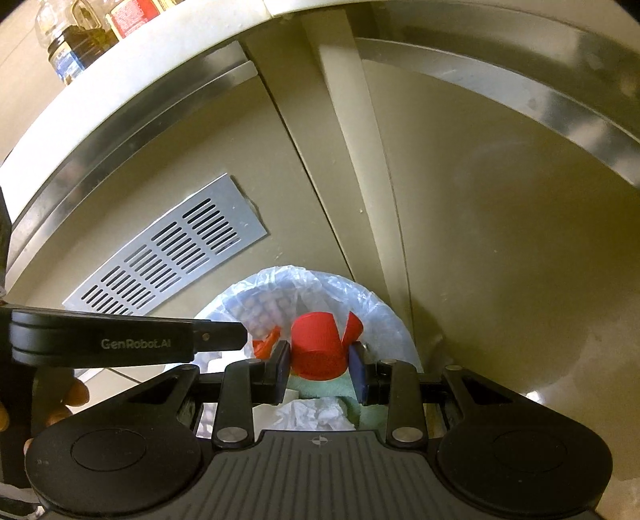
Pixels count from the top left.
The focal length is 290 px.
Input: Is the surface at (x=341, y=239) nearer to the point the photo was taken from than the surface at (x=434, y=505)? Format: JSON
Output: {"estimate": false}
Input: Let me know whether the surface at (x=507, y=353) is farther from the camera than 12 cm. Format: JSON
Output: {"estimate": true}
Input: Give me the direct distance from the surface at (x=441, y=69) to the surface at (x=507, y=353). In cm, please. Format: JSON
Output: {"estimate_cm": 16.8}
Input: What's the depth of the surface at (x=158, y=76) in this frame, in cm? Format: JSON
Output: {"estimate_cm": 13.7}
Input: Please tell me the depth of the surface at (x=441, y=69) as seen from the camera. In cm, please. Format: JSON
Output: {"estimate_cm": 8.8}
Input: camera distance: the surface at (x=351, y=275) less than the surface at (x=423, y=185)? Format: JSON
Output: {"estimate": false}
Input: Next, the distance between the surface at (x=423, y=185) and the surface at (x=341, y=239). In cm, please. Format: JSON
Output: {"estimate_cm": 17.9}
